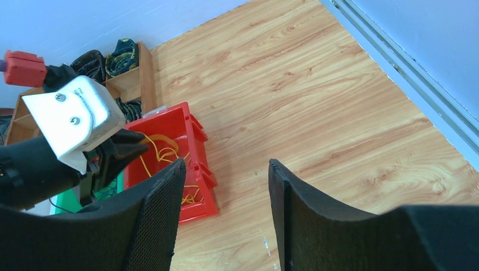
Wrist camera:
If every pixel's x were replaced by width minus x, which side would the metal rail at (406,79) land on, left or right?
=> left
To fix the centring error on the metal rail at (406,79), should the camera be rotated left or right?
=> right
